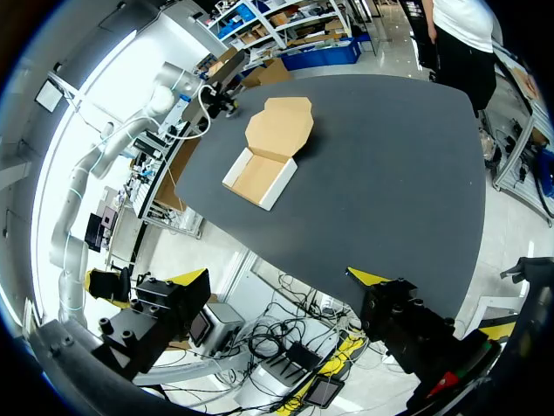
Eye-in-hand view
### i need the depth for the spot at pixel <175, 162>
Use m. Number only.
1.58

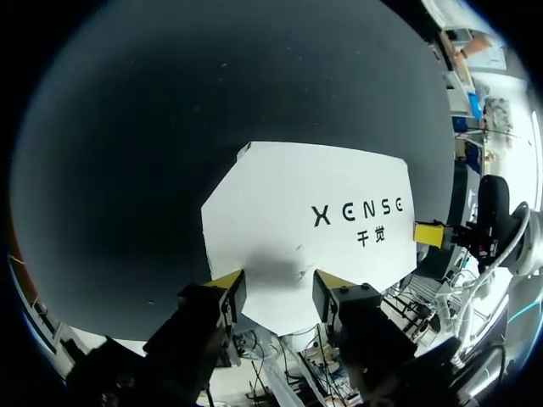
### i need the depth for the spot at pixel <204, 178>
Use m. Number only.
0.14

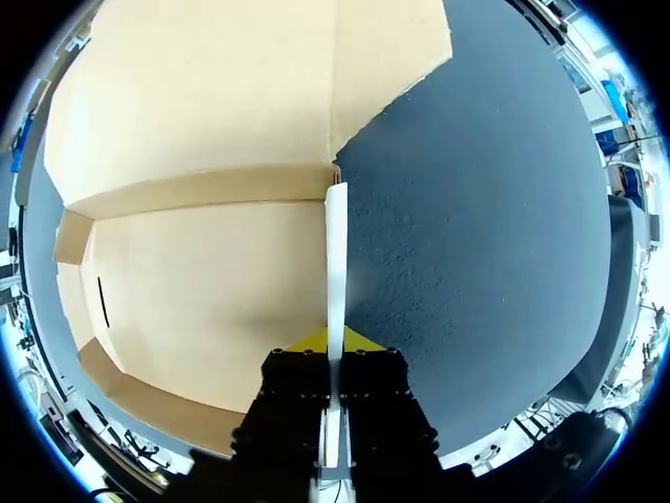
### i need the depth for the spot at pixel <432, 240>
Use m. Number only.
0.11

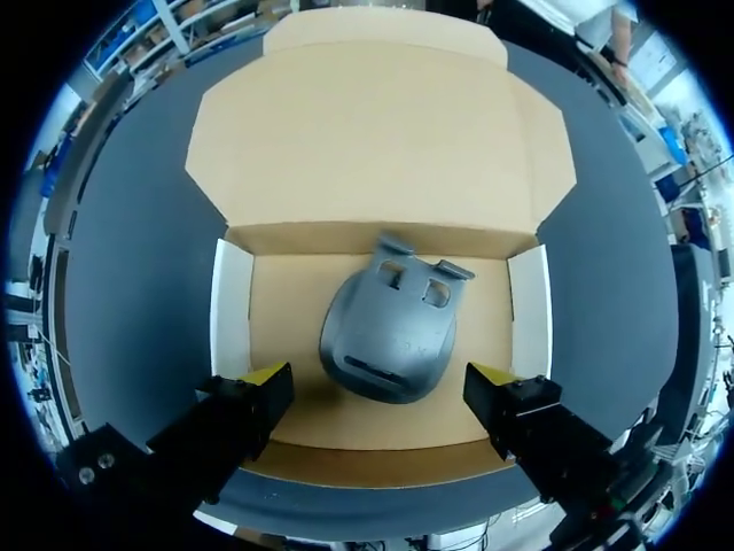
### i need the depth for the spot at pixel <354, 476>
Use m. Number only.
0.11

